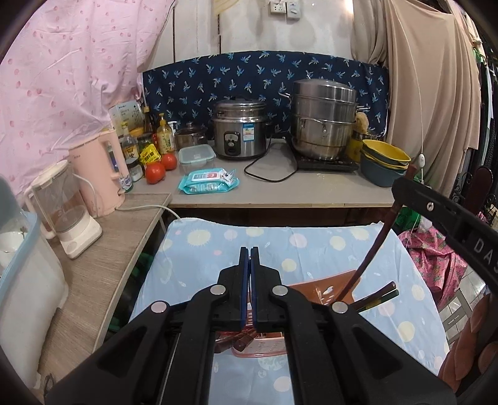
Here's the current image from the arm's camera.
Q1. Quick one: depth of the rice cooker in centimeters?
A1. I'd say 74.8 centimetres.

Q2. Quick one: depth of the counter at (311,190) in centimeters?
A2. I'd say 63.5 centimetres.

Q3. Quick one: depth of the pink kettle in centimeters?
A3. I'd say 43.6 centimetres.

Q4. Quick one: depth of the side shelf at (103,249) in centimeters?
A4. I'd say 37.2 centimetres.

Q5. 11 centimetres wide hole, the rice cooker pass or not
Return a boolean.
A5. false

Q6. Quick check: how far is the counter from the rice cooker at (239,131) in centimeters?
A6. I'd say 37.5 centimetres.

